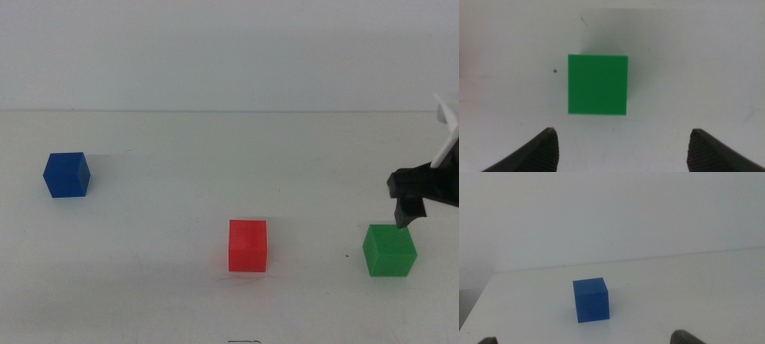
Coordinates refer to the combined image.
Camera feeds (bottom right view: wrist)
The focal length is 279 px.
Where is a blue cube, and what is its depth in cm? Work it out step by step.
Pixel: (591, 299)
Endpoints: (589, 278), (594, 321)
Span in pixels = √((594 - 589)² + (321 - 278)²) = 43 px
Actual span ≈ 6.8 cm
Distance = focal length × actual span / span in pixels = 279 × 6.8 / 43 = 44.1 cm
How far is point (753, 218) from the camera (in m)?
0.610
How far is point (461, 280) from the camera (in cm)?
65.3
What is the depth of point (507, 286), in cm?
58.8
